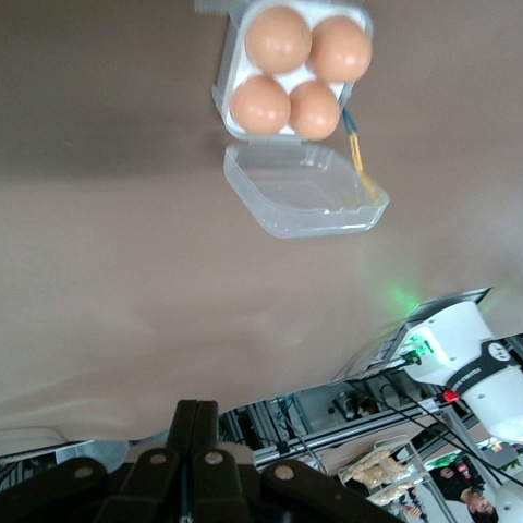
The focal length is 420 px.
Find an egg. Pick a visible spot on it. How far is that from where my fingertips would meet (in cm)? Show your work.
Where the fingertips would meet: pixel (198, 425), depth ≈ 16.4 cm
Egg: pixel (341, 49), depth ≈ 28.2 cm
Ahead = object depth − fingertip depth = 28.2 − 16.4 = 11.8 cm
Right of the fingertips ≈ 8.9 cm
Down from the fingertips ≈ -20.8 cm
Distance = √(ahead² + right² + down²) = √(11.8² + 8.9² + (-20.8)²) = 25.5 cm
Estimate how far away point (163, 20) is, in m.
0.28
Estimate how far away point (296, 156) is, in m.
0.34
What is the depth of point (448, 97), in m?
0.42
